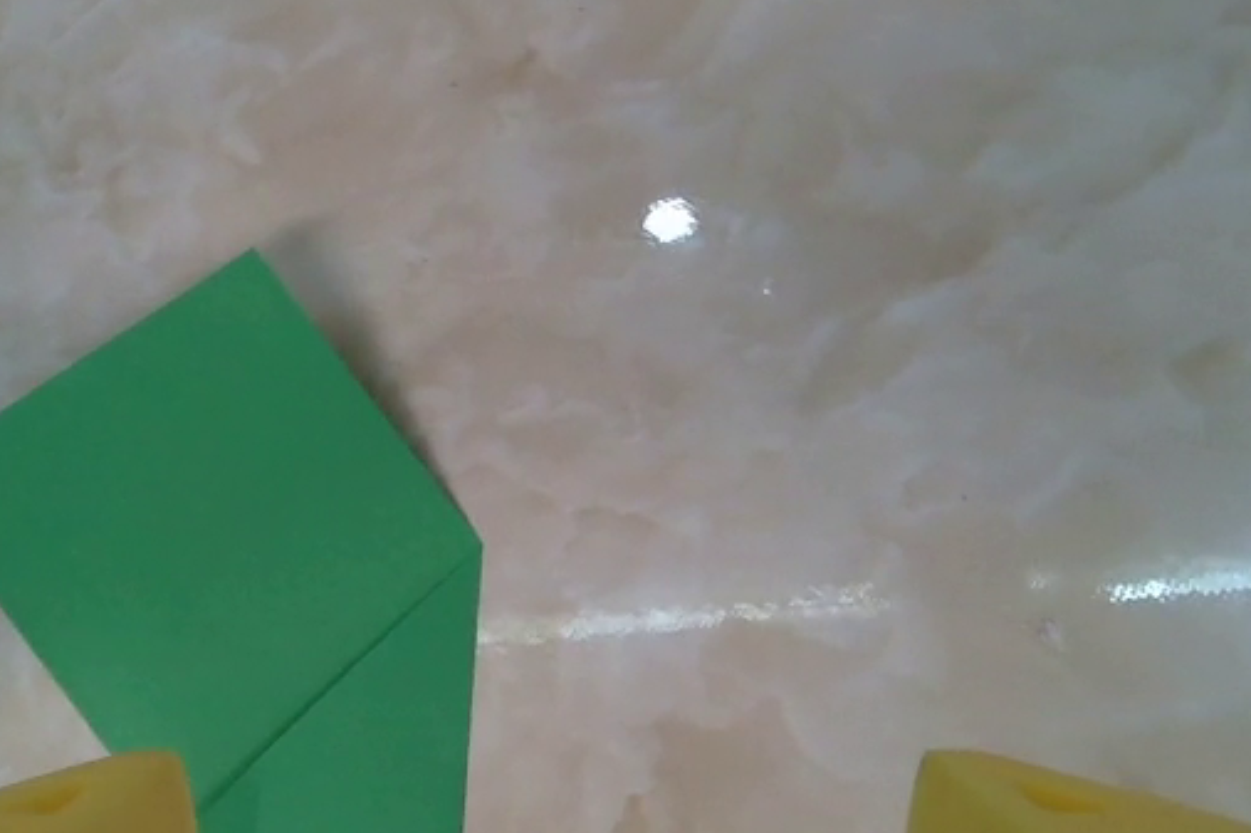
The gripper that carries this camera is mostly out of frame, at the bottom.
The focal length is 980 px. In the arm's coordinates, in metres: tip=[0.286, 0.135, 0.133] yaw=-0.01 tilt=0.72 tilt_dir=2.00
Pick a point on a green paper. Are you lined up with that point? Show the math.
Green paper: pixel (203, 525)
Where the gripper would land if lowered vertically: (749, 699)
Offset right in the picture ≈ -0.116 m
Offset up in the picture ≈ 0.038 m
Picture right, in the arm's axes = (cos(yaw), sin(yaw)) = (cos(-0.01), sin(-0.01)) = (1.000, -0.010)
Picture up, in the arm's axes = (-sin(yaw), cos(yaw)) = (0.010, 1.000)
Move = offset right × picture right + offset up × picture up = -0.116 × (1.000, -0.010) + 0.038 × (0.010, 1.000) = (-0.116, 0.039) m
Target = tip + move = (0.286, 0.135) + (-0.116, 0.039) = (0.170, 0.174) m
Distance to move = √((-0.116)² + 0.039²) = 0.122 m
Lined up (within 0.02 m)? 0.122 ≥ 0.02, so no
